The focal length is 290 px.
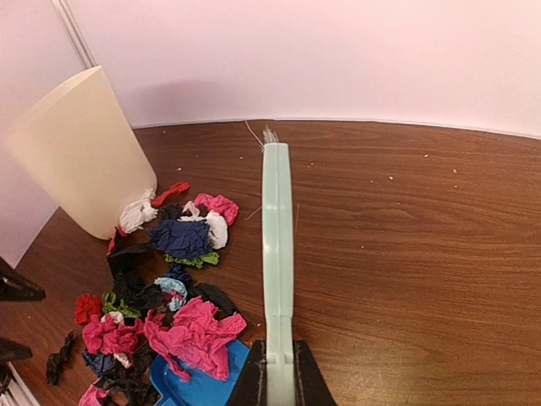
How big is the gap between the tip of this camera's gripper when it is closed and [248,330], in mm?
244

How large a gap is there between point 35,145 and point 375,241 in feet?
1.63

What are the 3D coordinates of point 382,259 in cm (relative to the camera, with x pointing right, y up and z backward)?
(13.5, -7.2, -33.6)

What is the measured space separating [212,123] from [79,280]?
472mm

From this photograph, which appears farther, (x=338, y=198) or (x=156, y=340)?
(x=338, y=198)

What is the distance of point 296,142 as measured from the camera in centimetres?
54.5

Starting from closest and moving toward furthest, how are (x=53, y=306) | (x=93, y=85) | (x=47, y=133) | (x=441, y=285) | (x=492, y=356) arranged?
1. (x=492, y=356)
2. (x=441, y=285)
3. (x=47, y=133)
4. (x=93, y=85)
5. (x=53, y=306)

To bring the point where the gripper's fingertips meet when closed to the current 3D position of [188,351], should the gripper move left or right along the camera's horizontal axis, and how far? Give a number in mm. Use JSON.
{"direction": "left", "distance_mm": 100}

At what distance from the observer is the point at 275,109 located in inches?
24.78

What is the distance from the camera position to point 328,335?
288 millimetres

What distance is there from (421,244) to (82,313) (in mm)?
515

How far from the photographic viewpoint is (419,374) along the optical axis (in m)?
0.23

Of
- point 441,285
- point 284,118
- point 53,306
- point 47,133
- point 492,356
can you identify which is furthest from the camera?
point 284,118

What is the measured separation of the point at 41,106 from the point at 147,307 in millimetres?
457

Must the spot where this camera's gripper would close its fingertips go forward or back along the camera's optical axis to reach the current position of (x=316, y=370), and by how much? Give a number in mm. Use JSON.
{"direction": "back", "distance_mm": 20}

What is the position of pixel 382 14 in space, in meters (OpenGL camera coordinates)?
(0.187, 0.324, -0.402)

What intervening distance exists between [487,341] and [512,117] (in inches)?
17.63

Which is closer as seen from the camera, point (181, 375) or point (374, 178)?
point (181, 375)

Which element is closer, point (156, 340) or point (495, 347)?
point (495, 347)

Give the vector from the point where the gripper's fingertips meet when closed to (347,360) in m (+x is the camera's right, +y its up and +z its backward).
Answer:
(0.075, -0.113, -0.172)

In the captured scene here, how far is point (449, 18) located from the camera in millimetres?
356

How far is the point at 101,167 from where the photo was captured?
408 mm

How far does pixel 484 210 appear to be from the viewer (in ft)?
1.11

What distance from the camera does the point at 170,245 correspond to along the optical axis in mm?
402

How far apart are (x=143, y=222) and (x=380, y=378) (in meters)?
0.45

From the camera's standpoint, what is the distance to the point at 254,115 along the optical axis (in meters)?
0.66

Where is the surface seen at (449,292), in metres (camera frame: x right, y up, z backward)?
(0.204, -0.106, -0.281)
